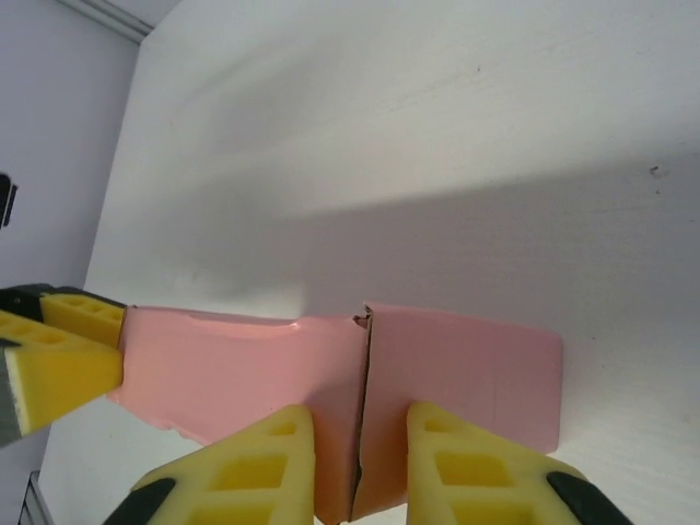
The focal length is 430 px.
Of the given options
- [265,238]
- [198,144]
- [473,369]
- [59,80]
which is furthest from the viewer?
[59,80]

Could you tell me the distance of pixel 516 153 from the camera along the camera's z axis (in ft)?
0.58

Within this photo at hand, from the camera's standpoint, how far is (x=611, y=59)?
0.16m

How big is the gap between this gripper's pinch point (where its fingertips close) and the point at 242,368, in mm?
42

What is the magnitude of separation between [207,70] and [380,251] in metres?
0.34

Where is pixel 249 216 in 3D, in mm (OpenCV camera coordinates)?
(-77, -35, 320)

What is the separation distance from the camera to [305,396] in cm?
9.1

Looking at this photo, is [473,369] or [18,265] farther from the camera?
[18,265]

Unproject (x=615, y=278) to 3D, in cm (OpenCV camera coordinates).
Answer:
(8.8, 0.5, 14.2)

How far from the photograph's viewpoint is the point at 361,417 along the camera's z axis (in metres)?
0.08

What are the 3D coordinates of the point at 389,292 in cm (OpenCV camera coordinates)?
(1.8, 1.5, 21.0)

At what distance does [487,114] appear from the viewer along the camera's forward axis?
7.50 inches

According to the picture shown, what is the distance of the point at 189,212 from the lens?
0.40 meters

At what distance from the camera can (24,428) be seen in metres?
0.15

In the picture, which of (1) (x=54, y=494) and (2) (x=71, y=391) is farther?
(1) (x=54, y=494)

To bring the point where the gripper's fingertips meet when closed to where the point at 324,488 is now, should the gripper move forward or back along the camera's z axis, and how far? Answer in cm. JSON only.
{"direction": "back", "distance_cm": 2.5}

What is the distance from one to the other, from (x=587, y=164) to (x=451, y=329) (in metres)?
0.10

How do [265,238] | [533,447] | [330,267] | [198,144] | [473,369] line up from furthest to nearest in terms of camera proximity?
[198,144]
[265,238]
[330,267]
[533,447]
[473,369]

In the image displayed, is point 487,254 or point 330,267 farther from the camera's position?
point 330,267

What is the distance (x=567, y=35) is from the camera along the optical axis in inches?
6.73

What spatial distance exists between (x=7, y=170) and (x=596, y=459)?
27.82 inches

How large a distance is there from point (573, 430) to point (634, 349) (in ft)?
0.11

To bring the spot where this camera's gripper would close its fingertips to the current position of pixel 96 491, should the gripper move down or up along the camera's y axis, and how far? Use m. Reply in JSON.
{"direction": "down", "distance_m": 0.197}

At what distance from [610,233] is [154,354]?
17.2 centimetres

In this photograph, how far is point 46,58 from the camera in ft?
1.94

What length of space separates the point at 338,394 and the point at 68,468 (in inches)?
22.98

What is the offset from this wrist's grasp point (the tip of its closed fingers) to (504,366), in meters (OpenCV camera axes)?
(0.042, -0.006, 0.027)
